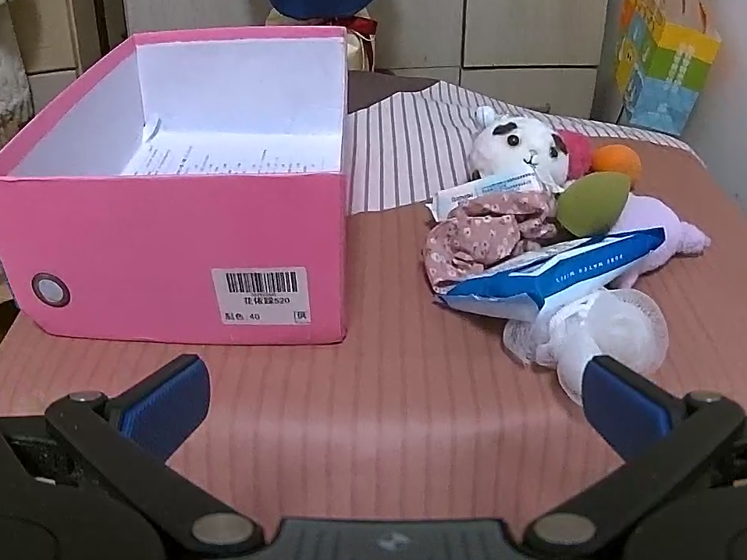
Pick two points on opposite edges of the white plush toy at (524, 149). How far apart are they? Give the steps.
Actual size ≈ 7.3 cm
Edges: (473, 141), (568, 157)
Size in the image = √((568 - 473)² + (157 - 141)²) = 96 px
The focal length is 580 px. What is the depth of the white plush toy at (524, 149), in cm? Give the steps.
Distance from the camera = focal length × actual size / size in the image = 580 × 7.3 / 96 = 44.1 cm
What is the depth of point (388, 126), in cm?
57.0
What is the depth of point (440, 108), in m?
0.61
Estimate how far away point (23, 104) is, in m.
1.15
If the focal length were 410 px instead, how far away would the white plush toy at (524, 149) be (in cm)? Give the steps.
Distance from the camera = focal length × actual size / size in the image = 410 × 7.3 / 96 = 31.2 cm
